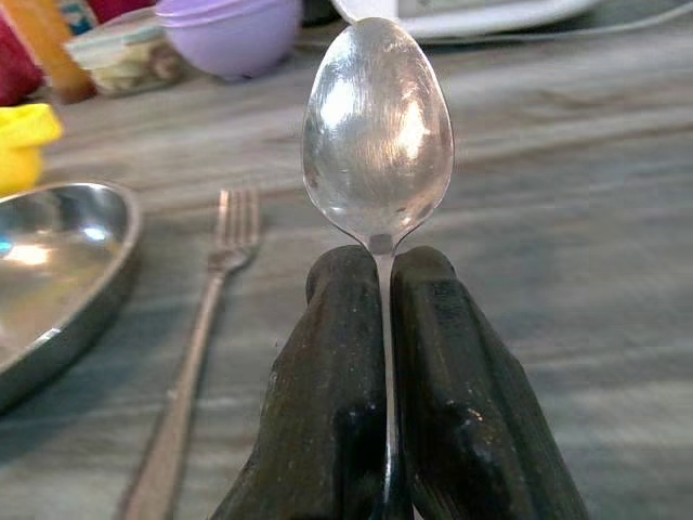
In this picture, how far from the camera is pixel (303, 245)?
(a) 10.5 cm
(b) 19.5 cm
b
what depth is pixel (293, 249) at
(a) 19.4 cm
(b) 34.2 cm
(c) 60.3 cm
a
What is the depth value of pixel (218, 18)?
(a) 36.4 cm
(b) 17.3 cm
a
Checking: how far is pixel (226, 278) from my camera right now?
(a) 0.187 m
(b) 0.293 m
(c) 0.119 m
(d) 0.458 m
a
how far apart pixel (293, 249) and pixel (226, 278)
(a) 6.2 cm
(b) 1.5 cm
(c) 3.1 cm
c
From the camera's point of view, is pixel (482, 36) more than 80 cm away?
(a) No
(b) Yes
a
